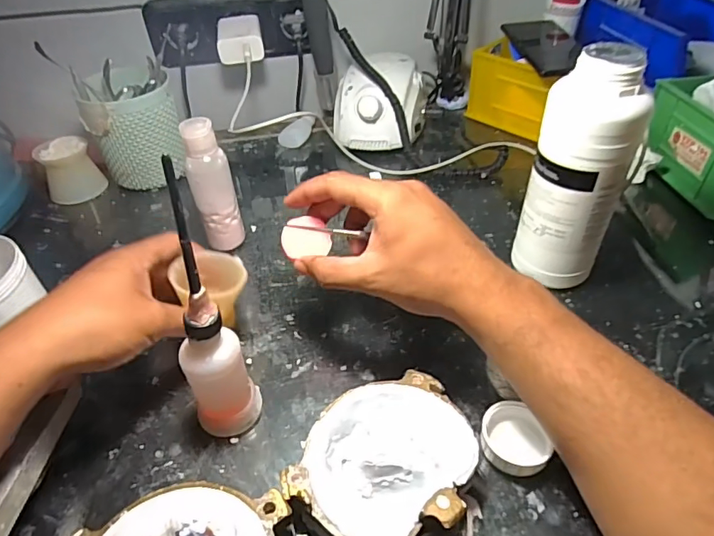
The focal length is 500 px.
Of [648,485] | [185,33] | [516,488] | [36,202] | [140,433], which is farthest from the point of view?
[185,33]

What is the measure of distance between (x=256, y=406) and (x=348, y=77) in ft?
1.393

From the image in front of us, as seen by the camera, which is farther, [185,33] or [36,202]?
[185,33]

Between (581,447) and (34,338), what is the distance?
0.981ft

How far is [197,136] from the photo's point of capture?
413mm

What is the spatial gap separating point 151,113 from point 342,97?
8.60 inches

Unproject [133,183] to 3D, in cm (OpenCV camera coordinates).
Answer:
(-25.3, -9.7, 56.3)

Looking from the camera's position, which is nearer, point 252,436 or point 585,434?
point 585,434

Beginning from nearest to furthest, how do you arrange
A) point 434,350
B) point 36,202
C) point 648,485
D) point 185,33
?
point 648,485
point 434,350
point 36,202
point 185,33

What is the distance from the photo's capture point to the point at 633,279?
44.0 cm

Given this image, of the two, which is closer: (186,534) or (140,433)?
(186,534)

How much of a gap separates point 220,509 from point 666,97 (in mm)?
585

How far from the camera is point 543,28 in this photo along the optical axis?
686 millimetres

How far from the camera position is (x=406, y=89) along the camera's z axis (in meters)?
0.596

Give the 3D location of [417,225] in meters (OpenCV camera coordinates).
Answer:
(0.037, -0.026, 0.301)

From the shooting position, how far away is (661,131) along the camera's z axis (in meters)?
0.558

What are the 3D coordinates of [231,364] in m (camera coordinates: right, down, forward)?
(-0.077, 0.059, 0.306)

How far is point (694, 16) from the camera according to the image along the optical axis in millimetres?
663

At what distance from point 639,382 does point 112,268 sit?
0.318 m

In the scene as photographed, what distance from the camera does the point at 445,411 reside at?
1.040ft

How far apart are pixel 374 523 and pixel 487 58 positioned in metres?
0.553

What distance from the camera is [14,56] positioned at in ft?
1.932

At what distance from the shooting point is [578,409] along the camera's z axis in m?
0.261
